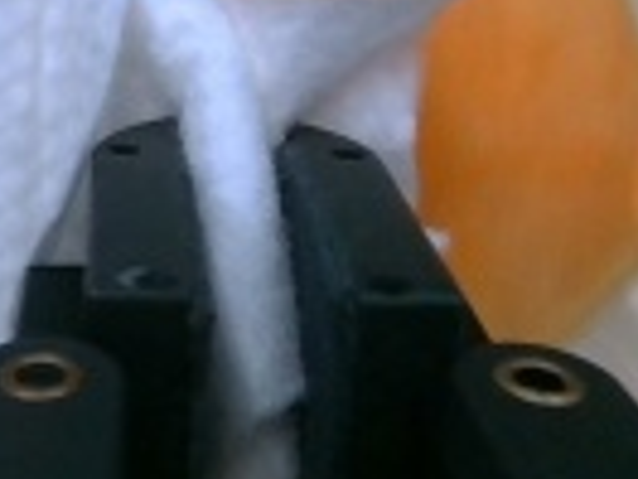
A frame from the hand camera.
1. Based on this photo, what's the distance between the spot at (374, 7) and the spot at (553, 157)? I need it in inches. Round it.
1
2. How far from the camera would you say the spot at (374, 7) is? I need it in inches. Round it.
4
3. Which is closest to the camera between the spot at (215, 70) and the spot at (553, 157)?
spot at (215, 70)
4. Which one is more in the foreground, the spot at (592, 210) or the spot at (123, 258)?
spot at (123, 258)
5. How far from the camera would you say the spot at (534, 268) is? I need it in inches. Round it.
5
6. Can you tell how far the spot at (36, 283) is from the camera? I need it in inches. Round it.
3
